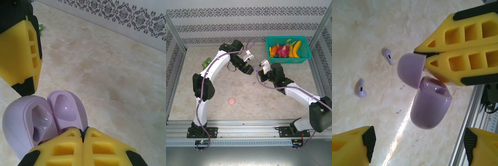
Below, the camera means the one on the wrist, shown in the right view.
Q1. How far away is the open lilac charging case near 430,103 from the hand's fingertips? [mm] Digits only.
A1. 27

